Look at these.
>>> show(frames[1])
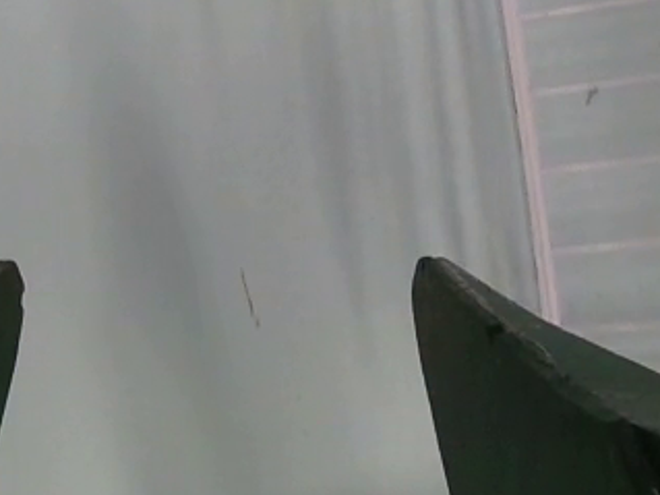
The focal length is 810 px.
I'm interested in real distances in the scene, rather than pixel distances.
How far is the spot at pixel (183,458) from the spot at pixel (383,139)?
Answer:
Roughly 15.6 centimeters in a straight line.
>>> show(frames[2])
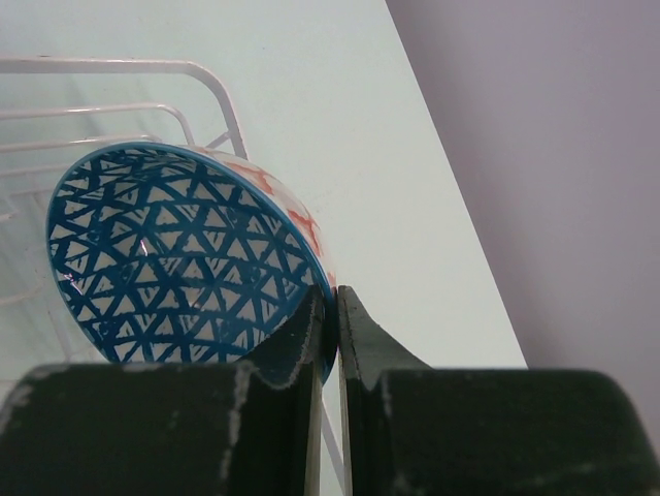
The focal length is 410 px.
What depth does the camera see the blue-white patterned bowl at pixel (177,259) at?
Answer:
Approximately 19.1 centimeters.
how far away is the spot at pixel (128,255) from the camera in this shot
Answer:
Around 18.7 centimeters.
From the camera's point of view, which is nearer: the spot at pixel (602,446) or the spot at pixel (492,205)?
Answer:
The spot at pixel (602,446) is in front.
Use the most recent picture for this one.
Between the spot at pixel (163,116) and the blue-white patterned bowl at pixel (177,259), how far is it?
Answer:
~15.1 centimeters
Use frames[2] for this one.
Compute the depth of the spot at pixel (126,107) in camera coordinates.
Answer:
Its depth is about 27.6 centimeters.
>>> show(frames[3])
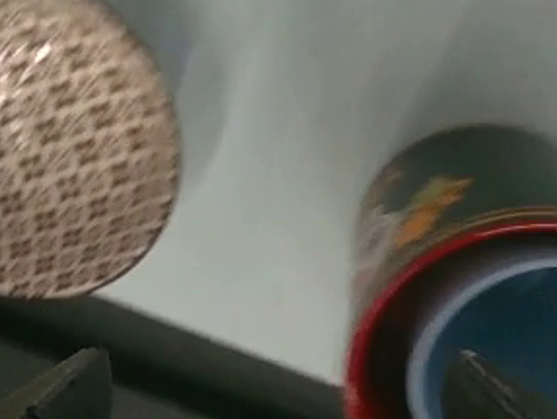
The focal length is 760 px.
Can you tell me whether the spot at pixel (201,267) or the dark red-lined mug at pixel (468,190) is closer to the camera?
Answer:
The dark red-lined mug at pixel (468,190), I think.
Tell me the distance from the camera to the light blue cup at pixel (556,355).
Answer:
I'd say 25.4 centimeters.
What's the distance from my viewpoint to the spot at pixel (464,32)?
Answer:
It's 29.2 centimeters away.
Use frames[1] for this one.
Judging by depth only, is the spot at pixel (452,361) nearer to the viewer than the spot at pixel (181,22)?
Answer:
yes
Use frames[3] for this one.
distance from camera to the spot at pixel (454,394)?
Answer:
Approximately 14.0 centimeters.
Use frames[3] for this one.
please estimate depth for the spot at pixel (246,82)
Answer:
30.8 centimeters.
